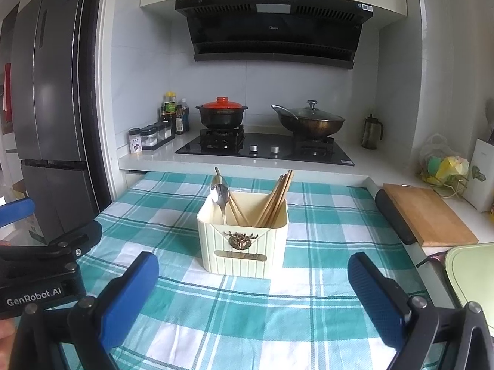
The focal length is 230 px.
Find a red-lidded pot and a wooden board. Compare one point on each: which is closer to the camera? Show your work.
Red-lidded pot: pixel (221, 114), depth ~ 100.2 cm
Wooden board: pixel (435, 225), depth ~ 44.1 cm
Compare the depths: 44.1 < 100.2
Closer to the camera: wooden board
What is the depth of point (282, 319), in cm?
34.1
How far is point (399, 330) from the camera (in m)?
0.061
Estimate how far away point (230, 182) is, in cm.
81.3
